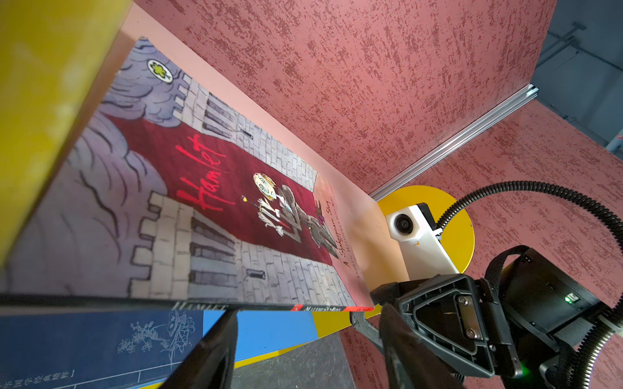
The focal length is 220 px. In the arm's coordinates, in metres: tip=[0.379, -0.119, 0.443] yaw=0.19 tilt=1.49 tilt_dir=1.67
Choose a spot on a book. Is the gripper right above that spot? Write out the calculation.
Book: at (182, 215)
Spot straight below the gripper: (279, 334)
Offset right in the picture ≈ -0.062 m
Offset up in the picture ≈ 0.024 m
Picture right, in the arm's axes = (cos(yaw), sin(yaw)) = (cos(0.19), sin(0.19)) = (0.982, 0.189)
Picture up, in the arm's axes = (-sin(yaw), cos(yaw)) = (-0.189, 0.982)
Move = offset right * picture right + offset up * picture up = -0.062 * (0.982, 0.189) + 0.024 * (-0.189, 0.982) = (-0.065, 0.012) m
New position = tip + move = (0.379, -0.119) + (-0.065, 0.012) = (0.314, -0.107) m
Distance to move = sqrt((-0.065)^2 + 0.012^2) = 0.066 m
Lined up (within 0.02 m)? 0.066 >= 0.02, so no
